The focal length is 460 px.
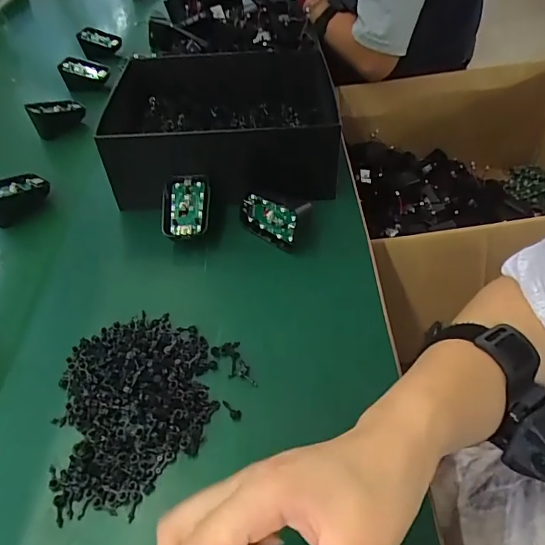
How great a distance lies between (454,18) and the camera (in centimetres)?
76.4

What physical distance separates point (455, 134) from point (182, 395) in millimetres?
778

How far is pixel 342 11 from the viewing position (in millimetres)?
738

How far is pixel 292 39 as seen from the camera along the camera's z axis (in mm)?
722

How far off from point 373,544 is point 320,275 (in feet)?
0.922

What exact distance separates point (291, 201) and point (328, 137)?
0.081 metres

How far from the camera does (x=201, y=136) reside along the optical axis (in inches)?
16.54

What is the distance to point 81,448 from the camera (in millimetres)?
303

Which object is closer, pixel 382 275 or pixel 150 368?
pixel 150 368

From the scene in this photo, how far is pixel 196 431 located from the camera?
1.030 feet

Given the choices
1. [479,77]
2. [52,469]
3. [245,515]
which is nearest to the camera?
[245,515]

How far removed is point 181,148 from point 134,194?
0.247ft

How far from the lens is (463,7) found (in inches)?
29.92

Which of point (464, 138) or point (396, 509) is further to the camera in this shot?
point (464, 138)

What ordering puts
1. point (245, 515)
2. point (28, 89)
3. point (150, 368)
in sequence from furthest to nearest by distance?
point (28, 89) → point (150, 368) → point (245, 515)

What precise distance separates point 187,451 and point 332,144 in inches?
11.56

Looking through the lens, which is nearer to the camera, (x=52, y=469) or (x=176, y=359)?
(x=52, y=469)

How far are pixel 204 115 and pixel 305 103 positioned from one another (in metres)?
0.124

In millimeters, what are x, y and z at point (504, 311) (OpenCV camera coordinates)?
(166, 28, 329)

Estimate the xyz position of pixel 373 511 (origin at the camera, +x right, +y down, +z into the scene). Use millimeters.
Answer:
(43, 100, 194)

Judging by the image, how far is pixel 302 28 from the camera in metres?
0.743

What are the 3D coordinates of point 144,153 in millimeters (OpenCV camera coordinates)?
(-119, -111, 429)

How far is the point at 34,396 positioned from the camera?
1.117 feet
